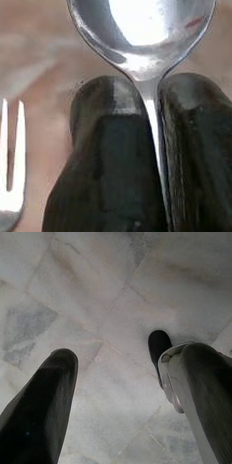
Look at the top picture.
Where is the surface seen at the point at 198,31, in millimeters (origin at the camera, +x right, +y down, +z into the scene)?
(22, -23, 119)

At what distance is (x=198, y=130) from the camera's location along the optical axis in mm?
73

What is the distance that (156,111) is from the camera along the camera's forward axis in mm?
102

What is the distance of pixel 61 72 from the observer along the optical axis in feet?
0.686

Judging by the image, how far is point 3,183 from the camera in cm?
15.4

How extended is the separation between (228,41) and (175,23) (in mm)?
137

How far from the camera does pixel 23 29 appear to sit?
0.229 meters

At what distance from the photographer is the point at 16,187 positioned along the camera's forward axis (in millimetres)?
152

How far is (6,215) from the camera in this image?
0.149 meters

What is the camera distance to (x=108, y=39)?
4.56 inches

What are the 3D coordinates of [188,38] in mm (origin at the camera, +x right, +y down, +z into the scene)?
(19, -21, 117)

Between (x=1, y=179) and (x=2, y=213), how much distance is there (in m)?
0.013

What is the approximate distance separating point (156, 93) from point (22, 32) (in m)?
0.142

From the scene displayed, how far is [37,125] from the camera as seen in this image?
18.3cm

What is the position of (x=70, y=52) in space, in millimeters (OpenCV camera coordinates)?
(-23, -33, 220)
